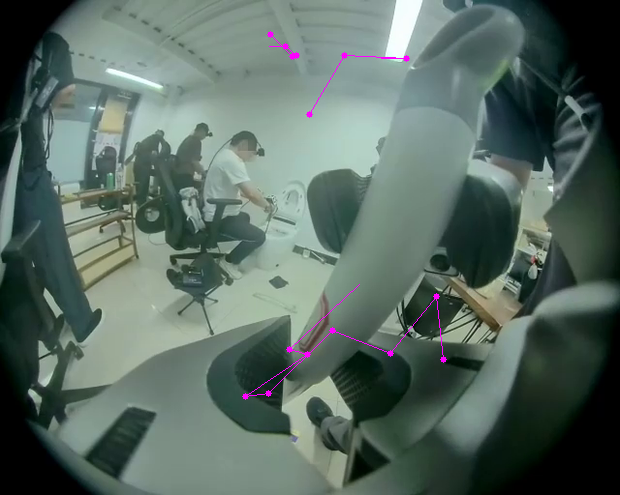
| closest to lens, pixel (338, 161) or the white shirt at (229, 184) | the white shirt at (229, 184) |
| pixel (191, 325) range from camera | 0.7 m |
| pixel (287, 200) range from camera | 1.8 m |
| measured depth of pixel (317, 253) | 2.2 m |
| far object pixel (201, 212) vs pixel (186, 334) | pixel (201, 212) |
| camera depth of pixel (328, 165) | 1.8 m |
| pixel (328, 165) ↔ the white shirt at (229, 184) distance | 1.4 m |
